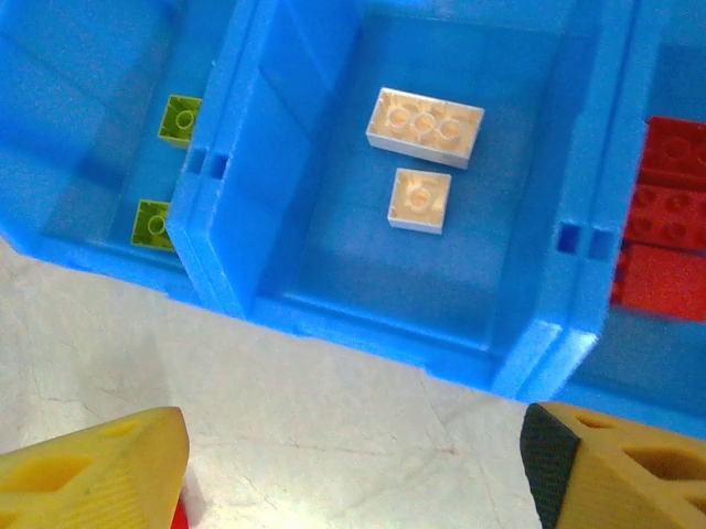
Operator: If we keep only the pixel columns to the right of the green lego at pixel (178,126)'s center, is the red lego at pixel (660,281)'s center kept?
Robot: yes
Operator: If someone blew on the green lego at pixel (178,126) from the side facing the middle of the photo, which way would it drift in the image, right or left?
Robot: left
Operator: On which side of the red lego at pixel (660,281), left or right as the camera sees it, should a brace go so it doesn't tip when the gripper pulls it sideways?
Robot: left
